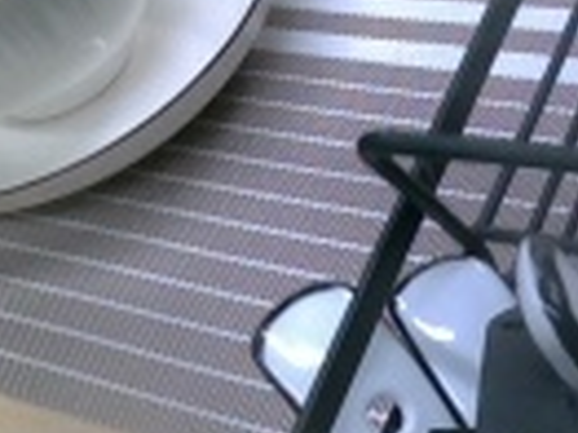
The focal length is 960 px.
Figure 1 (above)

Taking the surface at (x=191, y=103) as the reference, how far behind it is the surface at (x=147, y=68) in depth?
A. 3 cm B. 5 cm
B.
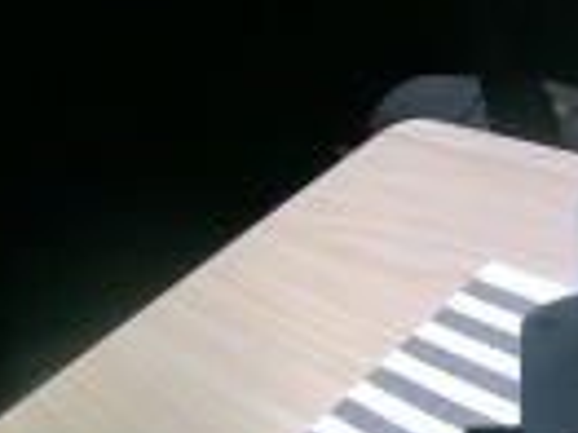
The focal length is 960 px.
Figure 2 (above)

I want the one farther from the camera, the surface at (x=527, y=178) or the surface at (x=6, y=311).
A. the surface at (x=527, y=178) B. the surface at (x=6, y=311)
B.
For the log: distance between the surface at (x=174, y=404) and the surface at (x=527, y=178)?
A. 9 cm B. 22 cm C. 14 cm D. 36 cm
B.
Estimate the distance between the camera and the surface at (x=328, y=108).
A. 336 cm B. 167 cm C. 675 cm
B.
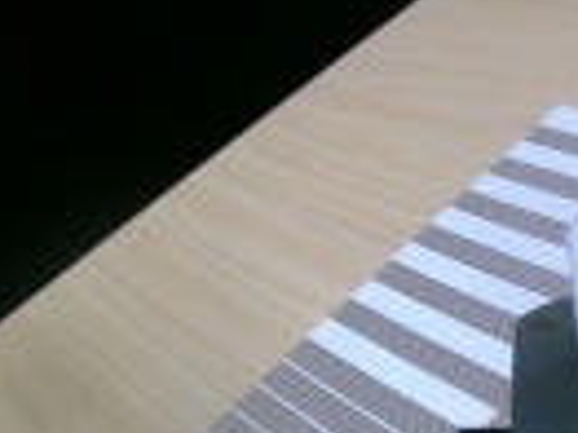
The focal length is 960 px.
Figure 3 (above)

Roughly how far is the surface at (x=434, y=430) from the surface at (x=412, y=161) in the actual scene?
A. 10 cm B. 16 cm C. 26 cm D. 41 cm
B.
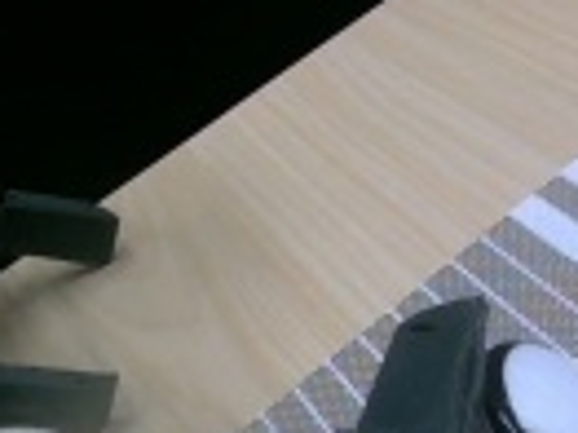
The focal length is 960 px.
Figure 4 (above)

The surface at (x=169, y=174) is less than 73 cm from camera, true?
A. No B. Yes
B.
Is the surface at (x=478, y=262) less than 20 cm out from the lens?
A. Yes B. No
B.
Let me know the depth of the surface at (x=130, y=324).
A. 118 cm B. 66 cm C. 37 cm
C.
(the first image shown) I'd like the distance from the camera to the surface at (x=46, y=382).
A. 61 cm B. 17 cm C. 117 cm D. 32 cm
D.
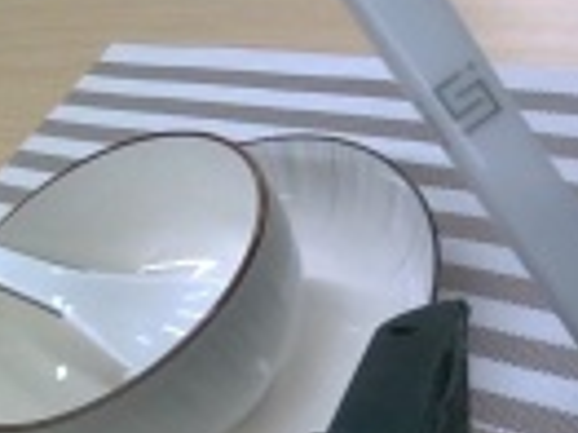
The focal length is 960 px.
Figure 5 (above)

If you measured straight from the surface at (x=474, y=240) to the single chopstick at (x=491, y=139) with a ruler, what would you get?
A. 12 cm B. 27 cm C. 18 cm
B.
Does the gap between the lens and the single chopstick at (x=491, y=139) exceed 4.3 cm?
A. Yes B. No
A.
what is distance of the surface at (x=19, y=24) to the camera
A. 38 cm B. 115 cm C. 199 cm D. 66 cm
D.
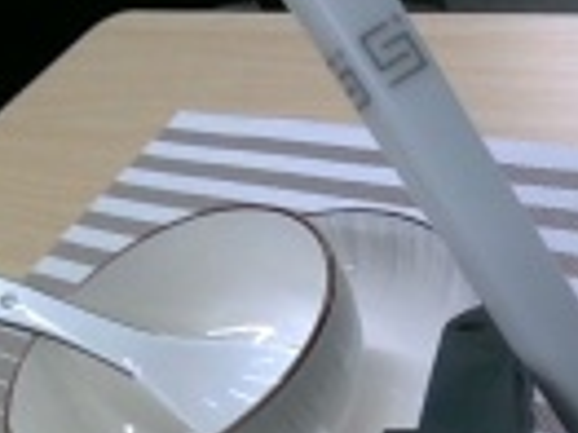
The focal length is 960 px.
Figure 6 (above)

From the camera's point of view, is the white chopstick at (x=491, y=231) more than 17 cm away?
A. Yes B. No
B.
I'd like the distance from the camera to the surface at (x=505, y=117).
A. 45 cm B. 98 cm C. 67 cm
A.
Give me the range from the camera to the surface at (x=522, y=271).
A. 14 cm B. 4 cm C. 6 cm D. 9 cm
D.
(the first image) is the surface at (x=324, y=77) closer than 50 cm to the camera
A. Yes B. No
A.
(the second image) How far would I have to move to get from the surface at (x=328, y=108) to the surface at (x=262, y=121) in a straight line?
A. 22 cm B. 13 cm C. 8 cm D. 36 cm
B.
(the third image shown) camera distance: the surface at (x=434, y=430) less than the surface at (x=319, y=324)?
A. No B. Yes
B.
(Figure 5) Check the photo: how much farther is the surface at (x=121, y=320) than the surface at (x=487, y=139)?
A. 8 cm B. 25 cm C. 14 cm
B.
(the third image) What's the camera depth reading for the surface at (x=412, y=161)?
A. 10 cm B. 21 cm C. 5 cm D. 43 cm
D.
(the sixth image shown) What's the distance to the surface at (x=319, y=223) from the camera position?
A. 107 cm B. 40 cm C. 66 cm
B.
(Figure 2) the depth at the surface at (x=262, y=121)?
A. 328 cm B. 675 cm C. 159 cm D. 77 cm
C.
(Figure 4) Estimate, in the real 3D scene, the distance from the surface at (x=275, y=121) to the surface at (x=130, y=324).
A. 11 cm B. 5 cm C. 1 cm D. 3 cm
A.
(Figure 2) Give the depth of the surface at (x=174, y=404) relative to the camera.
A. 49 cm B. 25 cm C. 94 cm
A.
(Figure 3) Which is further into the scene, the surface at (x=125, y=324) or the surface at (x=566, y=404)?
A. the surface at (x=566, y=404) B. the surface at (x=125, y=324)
B.
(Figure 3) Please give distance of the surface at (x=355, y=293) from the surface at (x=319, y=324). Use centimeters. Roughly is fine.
2 cm
